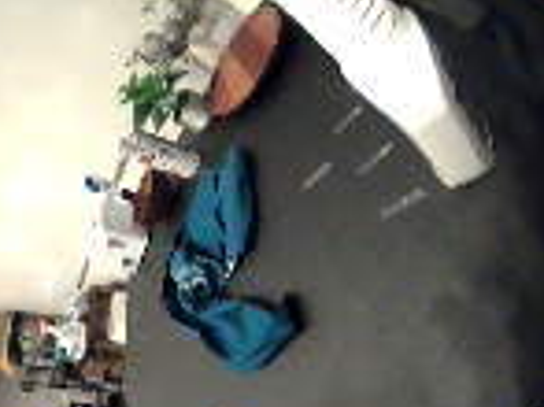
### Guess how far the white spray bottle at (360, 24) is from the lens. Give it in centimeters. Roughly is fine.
~13 cm.

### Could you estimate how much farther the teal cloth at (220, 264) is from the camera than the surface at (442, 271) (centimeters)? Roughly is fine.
~23 cm.

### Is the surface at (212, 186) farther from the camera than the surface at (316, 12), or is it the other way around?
The surface at (212, 186).

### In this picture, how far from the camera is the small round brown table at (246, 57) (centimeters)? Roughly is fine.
~60 cm.

